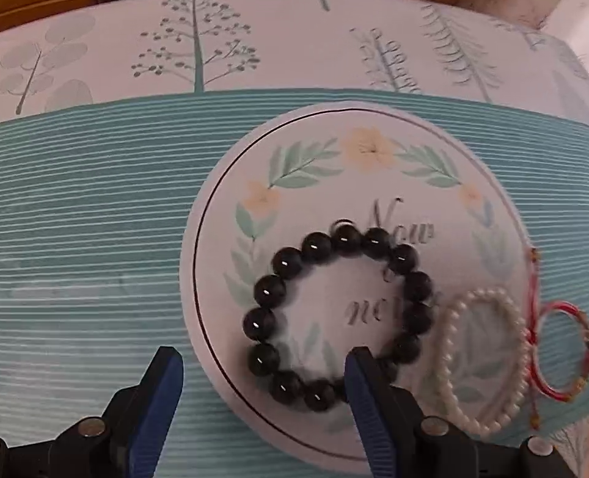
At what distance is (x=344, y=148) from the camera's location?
0.208 metres

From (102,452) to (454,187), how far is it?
215 mm

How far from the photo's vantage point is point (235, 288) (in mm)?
173

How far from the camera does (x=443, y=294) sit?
0.605 ft

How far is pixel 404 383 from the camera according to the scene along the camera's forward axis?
166mm

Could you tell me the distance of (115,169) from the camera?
0.187 meters

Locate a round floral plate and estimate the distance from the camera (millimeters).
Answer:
(336, 161), 205 millimeters

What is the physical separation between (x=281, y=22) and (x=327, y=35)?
35 mm

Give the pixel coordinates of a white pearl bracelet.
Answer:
[449,356]

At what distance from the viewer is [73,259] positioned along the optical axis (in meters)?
0.167

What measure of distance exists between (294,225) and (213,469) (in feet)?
0.407

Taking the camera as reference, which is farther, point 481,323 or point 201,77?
point 201,77

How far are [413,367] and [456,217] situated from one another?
89 mm

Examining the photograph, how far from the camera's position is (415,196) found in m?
0.203

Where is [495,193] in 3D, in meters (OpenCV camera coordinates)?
(0.128, -0.030, 0.214)

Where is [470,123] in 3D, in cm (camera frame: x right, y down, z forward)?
(12.4, -8.1, 23.2)

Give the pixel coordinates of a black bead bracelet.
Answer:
(259, 323)

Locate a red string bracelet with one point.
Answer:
[562, 307]

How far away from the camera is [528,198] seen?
0.217m

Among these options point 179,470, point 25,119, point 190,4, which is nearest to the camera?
point 179,470

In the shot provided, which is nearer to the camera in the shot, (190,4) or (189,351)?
(189,351)
